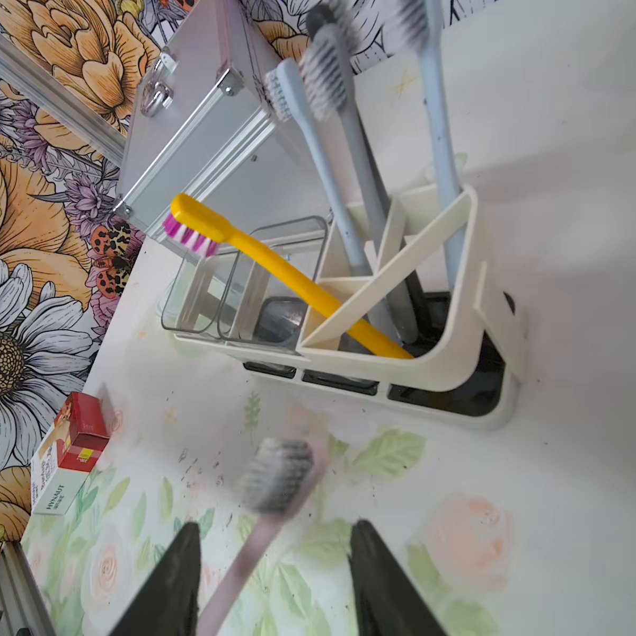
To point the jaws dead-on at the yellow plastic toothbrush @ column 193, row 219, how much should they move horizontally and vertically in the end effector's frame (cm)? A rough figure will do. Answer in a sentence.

Aligning the claw with the yellow plastic toothbrush @ column 193, row 219 in gripper coordinates takes 3 centimetres left and 6 centimetres up.

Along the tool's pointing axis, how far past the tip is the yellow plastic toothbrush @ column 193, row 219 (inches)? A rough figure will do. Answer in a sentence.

The forward offset of the yellow plastic toothbrush @ column 193, row 219 from the gripper's fingertips along the tool axis is 3 inches.

